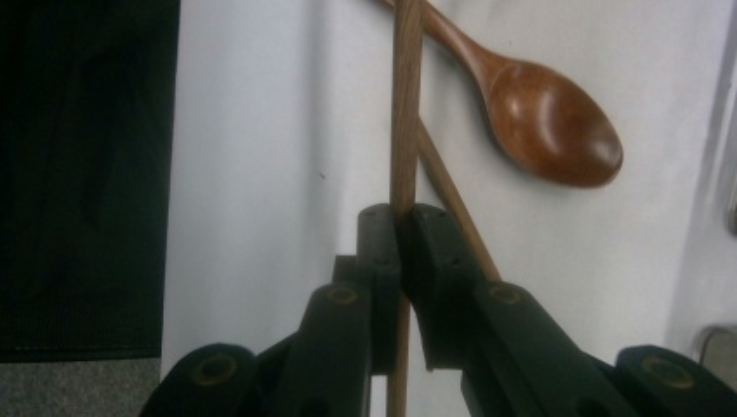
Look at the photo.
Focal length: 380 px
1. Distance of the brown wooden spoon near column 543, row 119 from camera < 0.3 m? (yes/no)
yes
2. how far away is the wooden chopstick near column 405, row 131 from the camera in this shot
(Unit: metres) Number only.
0.086
